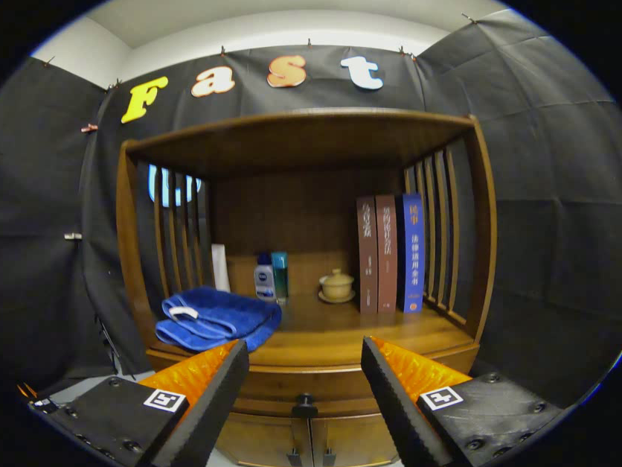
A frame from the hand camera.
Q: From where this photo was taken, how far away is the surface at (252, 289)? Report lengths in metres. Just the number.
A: 0.639
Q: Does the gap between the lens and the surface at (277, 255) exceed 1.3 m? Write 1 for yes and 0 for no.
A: 0
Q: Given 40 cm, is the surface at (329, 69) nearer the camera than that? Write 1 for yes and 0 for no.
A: 0
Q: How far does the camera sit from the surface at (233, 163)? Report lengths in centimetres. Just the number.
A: 47.4
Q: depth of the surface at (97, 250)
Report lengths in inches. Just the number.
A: 33.8
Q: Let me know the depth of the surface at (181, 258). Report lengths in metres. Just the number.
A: 0.467
